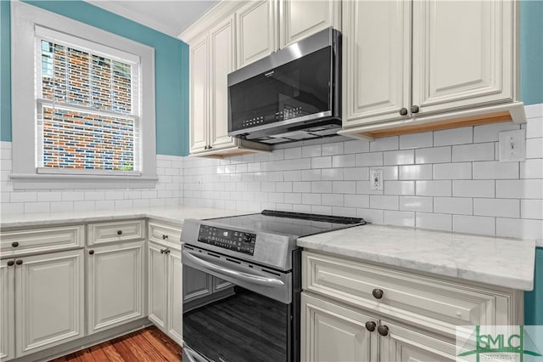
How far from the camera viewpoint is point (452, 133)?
143cm

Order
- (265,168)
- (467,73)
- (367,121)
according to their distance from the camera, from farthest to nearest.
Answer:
1. (265,168)
2. (367,121)
3. (467,73)

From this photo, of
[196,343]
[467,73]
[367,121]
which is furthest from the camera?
[196,343]

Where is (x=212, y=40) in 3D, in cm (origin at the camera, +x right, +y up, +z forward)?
(-46, 109, 227)

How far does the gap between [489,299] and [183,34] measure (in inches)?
105

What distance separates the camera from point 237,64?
205 centimetres

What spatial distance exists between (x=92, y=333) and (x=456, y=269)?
2.41 meters

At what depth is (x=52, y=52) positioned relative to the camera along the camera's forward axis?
2.46 m

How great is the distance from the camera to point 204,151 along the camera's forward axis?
238cm

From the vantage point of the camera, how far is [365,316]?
108 centimetres

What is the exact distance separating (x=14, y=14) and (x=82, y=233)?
1787 millimetres

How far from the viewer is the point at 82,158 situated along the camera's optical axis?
261cm

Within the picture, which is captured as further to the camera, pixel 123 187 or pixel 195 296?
pixel 123 187

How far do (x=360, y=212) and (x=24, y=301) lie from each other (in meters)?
2.20

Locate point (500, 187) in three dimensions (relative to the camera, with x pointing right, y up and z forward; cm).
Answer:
(102, -3, 130)

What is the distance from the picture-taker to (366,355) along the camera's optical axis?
1.08m

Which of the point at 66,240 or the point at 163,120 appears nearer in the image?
the point at 66,240

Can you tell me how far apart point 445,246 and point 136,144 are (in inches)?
112

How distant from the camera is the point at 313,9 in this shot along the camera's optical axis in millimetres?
1593

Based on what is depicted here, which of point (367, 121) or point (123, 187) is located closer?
point (367, 121)

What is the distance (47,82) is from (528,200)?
332 cm

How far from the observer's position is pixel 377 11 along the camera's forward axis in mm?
1355

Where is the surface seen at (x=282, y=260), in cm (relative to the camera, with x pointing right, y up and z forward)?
(5, -34, 125)
